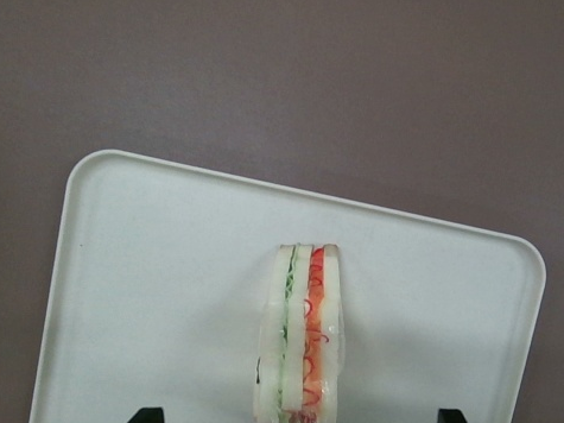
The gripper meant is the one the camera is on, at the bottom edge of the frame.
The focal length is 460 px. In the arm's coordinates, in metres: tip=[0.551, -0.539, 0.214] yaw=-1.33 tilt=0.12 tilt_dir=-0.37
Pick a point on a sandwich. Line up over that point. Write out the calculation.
Sandwich: pixel (302, 339)
Spot straight below the gripper: (304, 333)
Error right in the image: about -0.002 m
Error up in the image: about -0.004 m
Image right, in the arm's axes = (cos(yaw), sin(yaw)) = (cos(-1.33), sin(-1.33)) = (0.238, -0.971)
Image up, in the arm's axes = (-sin(yaw), cos(yaw)) = (0.971, 0.238)
Move = error right * image right + error up * image up = -0.002 * (0.238, -0.971) + (-0.004) * (0.971, 0.238) = (-0.004, 0.001) m
Goal = tip + move = (0.551, -0.539) + (-0.004, 0.001) = (0.547, -0.538) m
Length of the move = sqrt((-0.004)^2 + 0.001^2) = 0.004 m
Already lined up (within 0.02 m)? 0.004 < 0.02, so yes
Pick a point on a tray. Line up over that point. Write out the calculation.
Tray: pixel (430, 273)
Spot straight below the gripper: (304, 333)
Error right in the image: about 0.103 m
Error up in the image: about 0.032 m
Image right, in the arm's axes = (cos(yaw), sin(yaw)) = (cos(-1.33), sin(-1.33)) = (0.238, -0.971)
Image up, in the arm's axes = (-sin(yaw), cos(yaw)) = (0.971, 0.238)
Move = error right * image right + error up * image up = 0.103 * (0.238, -0.971) + 0.032 * (0.971, 0.238) = (0.056, -0.092) m
Goal = tip + move = (0.551, -0.539) + (0.056, -0.092) = (0.607, -0.631) m
Length of the move = sqrt(0.056^2 + (-0.092)^2) = 0.108 m
Already lined up (within 0.02 m)? 0.108 >= 0.02, so no
